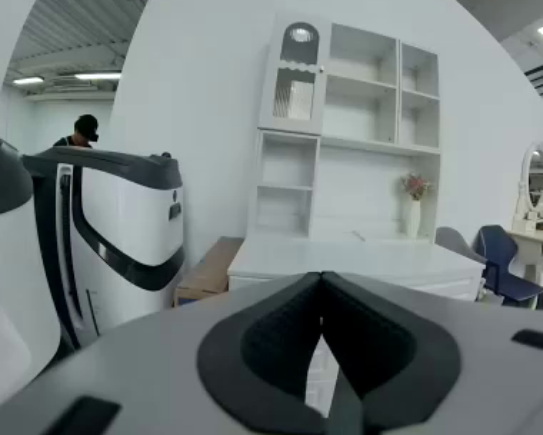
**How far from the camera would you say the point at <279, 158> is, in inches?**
~47.0 in

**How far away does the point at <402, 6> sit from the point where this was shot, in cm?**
~91.6 cm

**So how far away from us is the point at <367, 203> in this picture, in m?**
~1.221 m

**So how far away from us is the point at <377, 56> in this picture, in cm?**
~99.6 cm

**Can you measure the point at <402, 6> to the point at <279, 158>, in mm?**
~1508 mm

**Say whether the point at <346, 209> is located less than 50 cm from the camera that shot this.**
no

